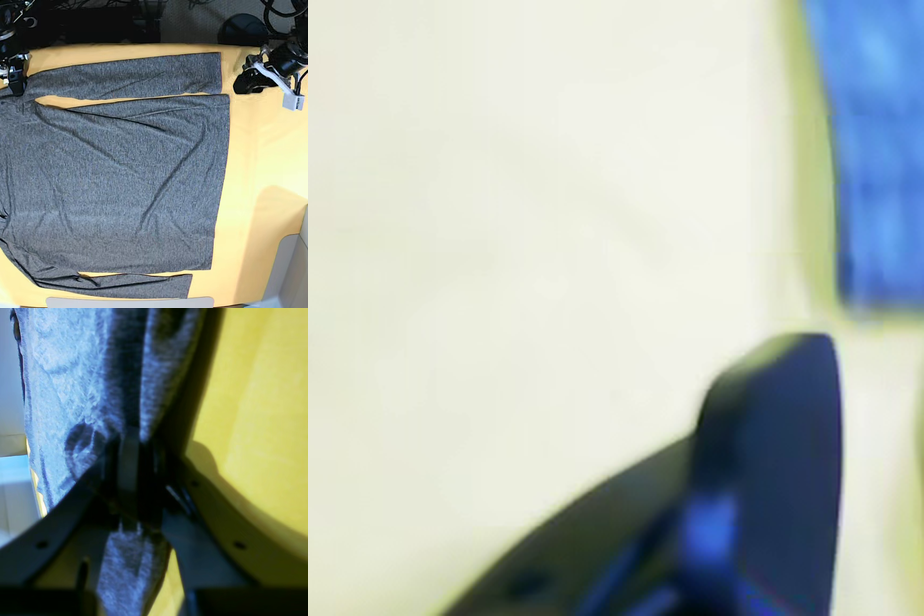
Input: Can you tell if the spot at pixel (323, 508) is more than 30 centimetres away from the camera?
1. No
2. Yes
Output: 1
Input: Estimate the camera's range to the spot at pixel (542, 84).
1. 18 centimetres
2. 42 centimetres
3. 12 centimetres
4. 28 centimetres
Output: 1
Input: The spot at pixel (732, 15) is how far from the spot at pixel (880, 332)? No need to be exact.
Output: 5 centimetres
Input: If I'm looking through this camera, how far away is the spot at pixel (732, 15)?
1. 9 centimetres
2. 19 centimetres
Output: 2
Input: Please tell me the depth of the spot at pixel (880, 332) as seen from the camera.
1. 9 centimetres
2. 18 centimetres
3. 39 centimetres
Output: 2
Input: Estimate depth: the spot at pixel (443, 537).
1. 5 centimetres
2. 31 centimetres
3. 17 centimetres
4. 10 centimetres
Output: 3
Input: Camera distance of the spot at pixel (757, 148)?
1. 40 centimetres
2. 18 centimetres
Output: 2
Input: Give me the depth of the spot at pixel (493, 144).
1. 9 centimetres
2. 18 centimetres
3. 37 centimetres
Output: 2
